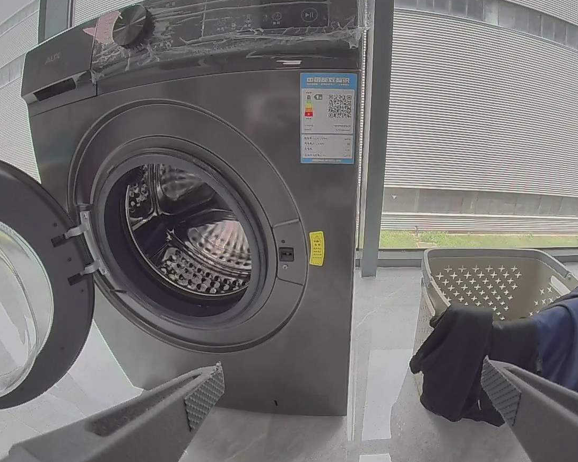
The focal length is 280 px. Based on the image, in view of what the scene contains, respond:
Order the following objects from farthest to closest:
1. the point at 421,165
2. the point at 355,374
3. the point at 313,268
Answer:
1. the point at 421,165
2. the point at 355,374
3. the point at 313,268

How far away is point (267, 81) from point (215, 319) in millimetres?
404

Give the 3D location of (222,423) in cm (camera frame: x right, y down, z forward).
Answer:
(-18.4, 47.4, 61.0)

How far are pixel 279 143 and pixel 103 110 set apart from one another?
28.1 centimetres

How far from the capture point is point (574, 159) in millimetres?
878

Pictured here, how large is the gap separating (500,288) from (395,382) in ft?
1.31

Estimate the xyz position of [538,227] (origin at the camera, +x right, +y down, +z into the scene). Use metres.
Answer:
(1.290, -0.017, 1.067)

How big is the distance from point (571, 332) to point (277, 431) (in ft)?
2.24

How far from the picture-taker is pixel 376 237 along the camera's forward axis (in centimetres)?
106.1

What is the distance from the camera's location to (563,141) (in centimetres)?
85.8

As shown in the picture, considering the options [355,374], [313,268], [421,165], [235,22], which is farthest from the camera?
[421,165]

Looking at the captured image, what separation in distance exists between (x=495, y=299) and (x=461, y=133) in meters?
0.71

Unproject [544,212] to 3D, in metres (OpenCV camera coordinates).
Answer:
(1.293, -0.098, 1.027)

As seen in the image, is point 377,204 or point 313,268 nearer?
point 313,268

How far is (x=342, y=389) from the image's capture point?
0.53 meters

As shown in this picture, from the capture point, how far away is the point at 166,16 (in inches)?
11.55

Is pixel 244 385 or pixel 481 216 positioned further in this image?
pixel 481 216

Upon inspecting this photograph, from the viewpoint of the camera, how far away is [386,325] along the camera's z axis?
86.5 centimetres

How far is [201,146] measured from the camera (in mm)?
372

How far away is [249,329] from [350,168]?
33.7 cm

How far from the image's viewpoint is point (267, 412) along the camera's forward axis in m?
0.61

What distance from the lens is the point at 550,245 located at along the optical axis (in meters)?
1.09

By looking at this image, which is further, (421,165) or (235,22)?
(421,165)
